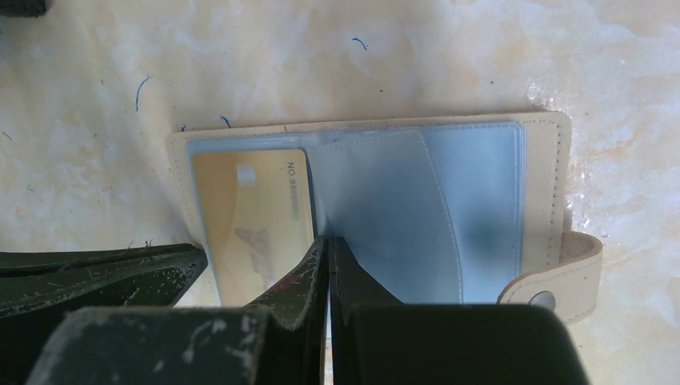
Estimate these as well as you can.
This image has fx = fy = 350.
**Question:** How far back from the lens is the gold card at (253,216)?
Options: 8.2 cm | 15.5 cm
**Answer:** 15.5 cm

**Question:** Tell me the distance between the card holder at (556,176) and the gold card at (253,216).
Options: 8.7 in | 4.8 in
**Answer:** 4.8 in

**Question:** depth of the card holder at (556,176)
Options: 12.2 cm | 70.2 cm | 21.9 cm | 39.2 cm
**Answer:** 12.2 cm

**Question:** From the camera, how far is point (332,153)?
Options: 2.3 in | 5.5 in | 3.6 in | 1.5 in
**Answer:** 5.5 in

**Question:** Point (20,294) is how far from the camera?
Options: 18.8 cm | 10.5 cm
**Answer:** 10.5 cm

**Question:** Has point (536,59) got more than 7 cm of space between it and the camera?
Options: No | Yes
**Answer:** Yes

